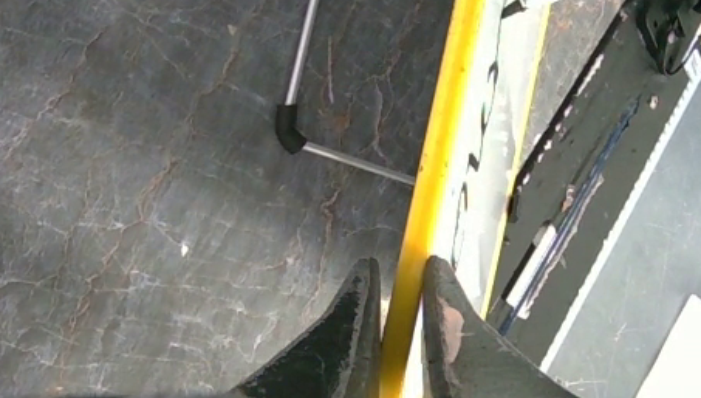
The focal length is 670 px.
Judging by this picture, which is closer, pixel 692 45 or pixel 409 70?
pixel 409 70

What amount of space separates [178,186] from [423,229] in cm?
20.0

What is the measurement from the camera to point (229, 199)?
333 millimetres

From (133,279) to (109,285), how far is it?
0.01 meters

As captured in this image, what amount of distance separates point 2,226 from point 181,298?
8.3 centimetres

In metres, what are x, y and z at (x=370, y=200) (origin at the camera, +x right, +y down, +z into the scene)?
(0.012, 0.001, 0.385)

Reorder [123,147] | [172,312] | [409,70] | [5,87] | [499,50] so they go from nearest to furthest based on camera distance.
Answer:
[499,50] < [5,87] < [123,147] < [172,312] < [409,70]

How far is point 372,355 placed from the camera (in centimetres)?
9.2

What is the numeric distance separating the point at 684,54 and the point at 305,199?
0.40 meters

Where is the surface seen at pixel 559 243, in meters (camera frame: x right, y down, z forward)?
(0.158, 0.034, 0.495)

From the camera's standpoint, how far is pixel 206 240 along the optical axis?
12.94 inches

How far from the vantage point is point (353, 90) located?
1.209 ft

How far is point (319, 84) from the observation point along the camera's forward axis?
355mm

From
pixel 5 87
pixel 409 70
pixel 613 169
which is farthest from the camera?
pixel 613 169

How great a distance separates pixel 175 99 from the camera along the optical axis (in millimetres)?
311

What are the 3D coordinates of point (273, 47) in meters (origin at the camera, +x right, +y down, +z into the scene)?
(-0.038, -0.076, 0.337)

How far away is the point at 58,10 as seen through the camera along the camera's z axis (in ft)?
0.91

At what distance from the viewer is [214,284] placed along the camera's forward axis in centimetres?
33.4

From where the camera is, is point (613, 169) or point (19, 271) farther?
point (613, 169)

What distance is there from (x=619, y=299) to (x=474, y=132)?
453 millimetres

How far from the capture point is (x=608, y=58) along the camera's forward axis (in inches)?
20.08

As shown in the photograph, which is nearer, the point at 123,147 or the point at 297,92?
the point at 123,147

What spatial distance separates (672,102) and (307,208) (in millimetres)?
385
